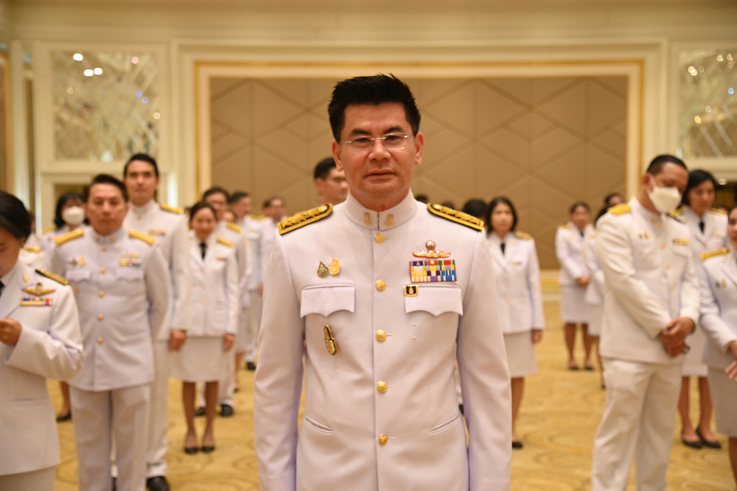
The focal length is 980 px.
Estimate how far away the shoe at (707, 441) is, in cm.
598.0
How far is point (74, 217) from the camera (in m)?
6.85
